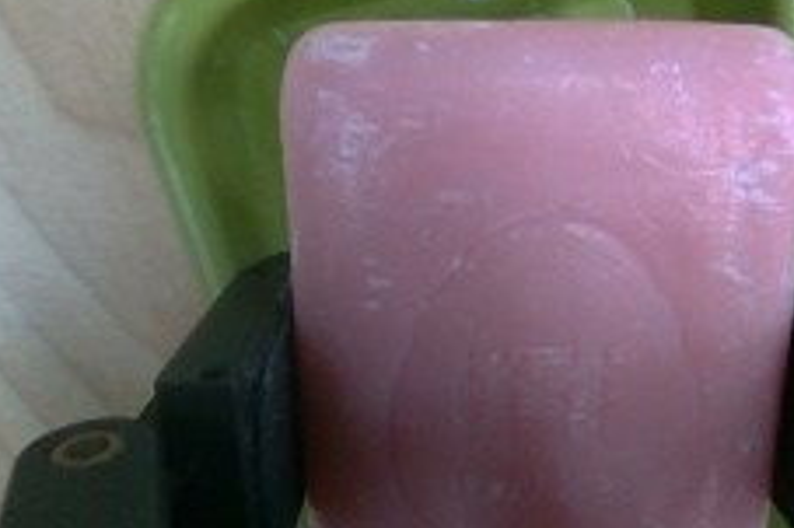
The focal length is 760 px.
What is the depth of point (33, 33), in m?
0.122
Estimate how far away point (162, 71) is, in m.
0.089
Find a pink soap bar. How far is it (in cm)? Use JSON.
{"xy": [547, 169], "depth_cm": 7.2}
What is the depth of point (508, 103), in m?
0.071
